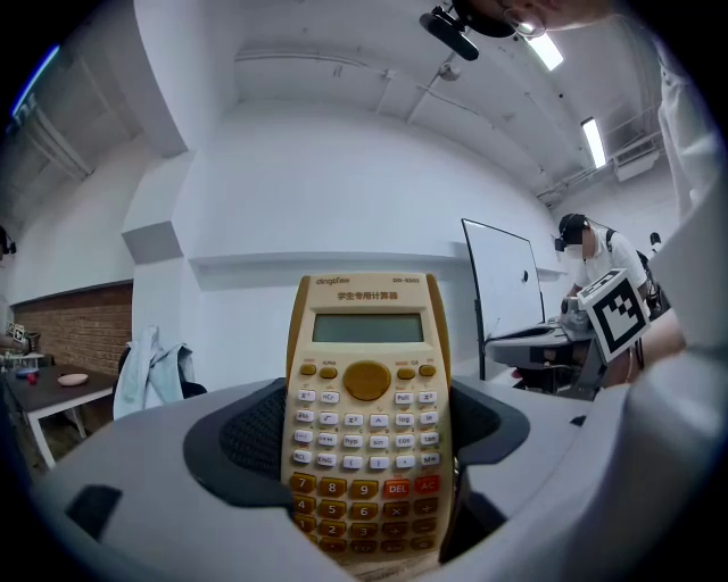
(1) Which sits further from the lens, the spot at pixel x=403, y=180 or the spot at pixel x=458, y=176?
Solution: The spot at pixel x=458, y=176, it's more distant.
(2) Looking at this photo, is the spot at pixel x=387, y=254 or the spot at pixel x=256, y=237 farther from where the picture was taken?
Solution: The more distant is the spot at pixel x=387, y=254.
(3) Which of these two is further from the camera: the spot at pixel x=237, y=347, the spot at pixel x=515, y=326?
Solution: The spot at pixel x=515, y=326 is further away.
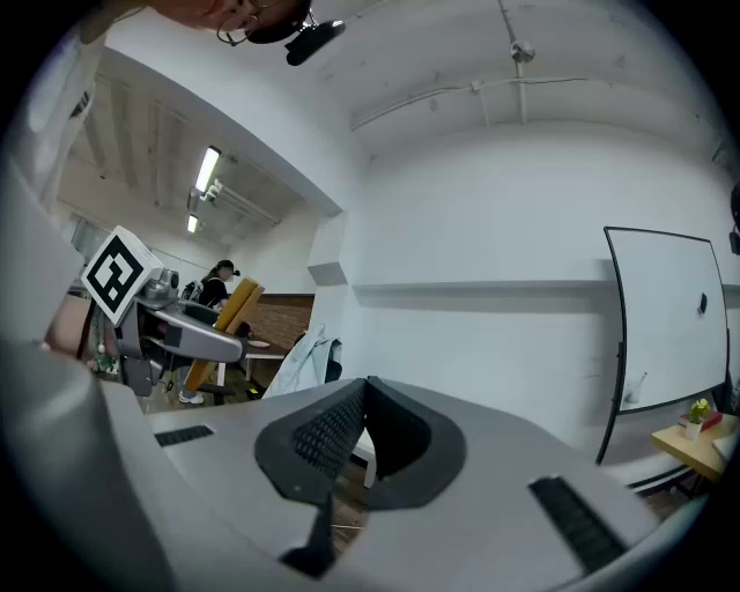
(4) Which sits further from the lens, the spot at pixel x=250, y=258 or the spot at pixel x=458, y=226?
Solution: The spot at pixel x=250, y=258, it's more distant.
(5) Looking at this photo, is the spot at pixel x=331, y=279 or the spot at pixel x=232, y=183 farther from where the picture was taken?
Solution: The more distant is the spot at pixel x=232, y=183.
